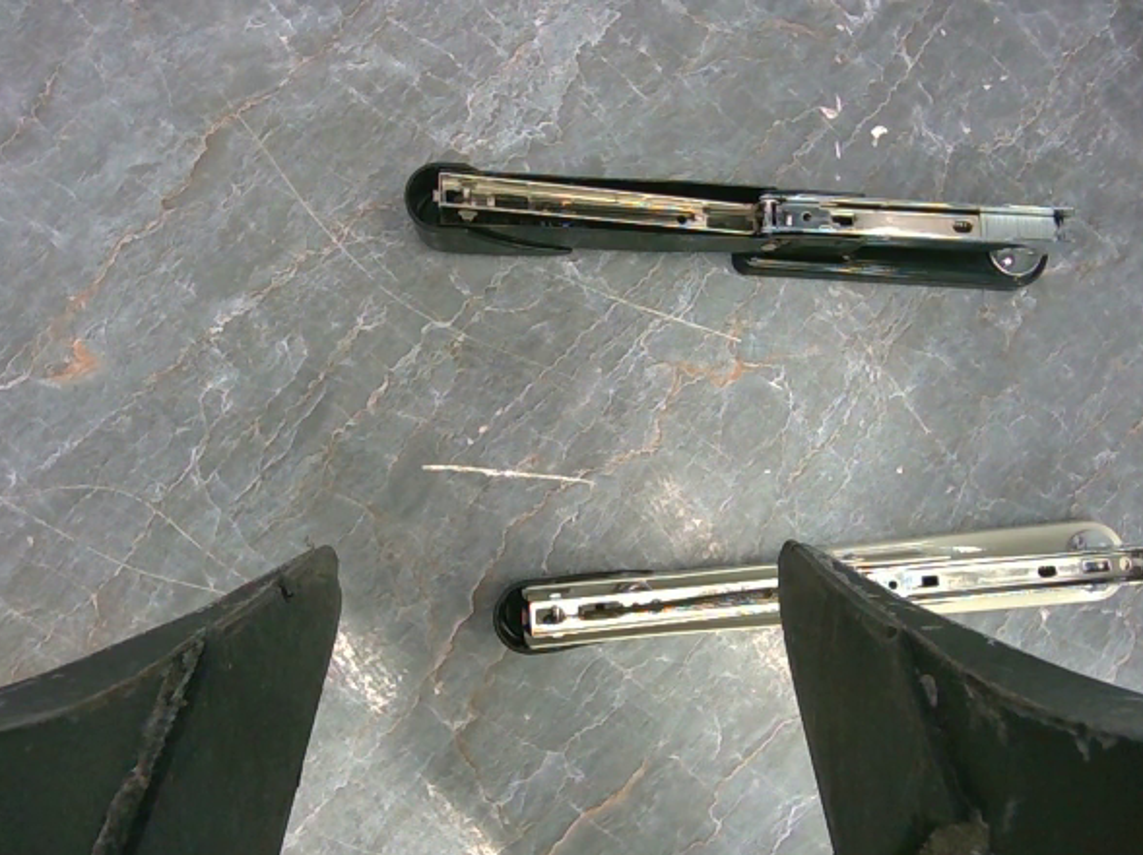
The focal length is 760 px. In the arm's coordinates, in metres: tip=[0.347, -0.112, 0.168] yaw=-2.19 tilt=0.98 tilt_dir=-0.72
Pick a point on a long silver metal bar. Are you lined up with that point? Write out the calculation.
Long silver metal bar: pixel (1056, 563)
Going straight down, the gripper lands at: (501, 557)
Offset right in the image ≈ 0.234 m
Offset up in the image ≈ -0.005 m
Image right, in the arm's axes = (cos(yaw), sin(yaw)) = (cos(-2.19), sin(-2.19)) = (-0.580, -0.814)
Image up, in the arm's axes = (-sin(yaw), cos(yaw)) = (0.814, -0.580)
Move = offset right · image right + offset up · image up = 0.234 · (-0.580, -0.814) + (-0.005) · (0.814, -0.580) = (-0.140, -0.188) m
Goal = tip + move = (0.347, -0.112) + (-0.140, -0.188) = (0.207, -0.300) m
Distance to move = √((-0.140)² + (-0.188)²) = 0.234 m
Lined up (within 0.02 m)? 0.234 ≥ 0.02, so no
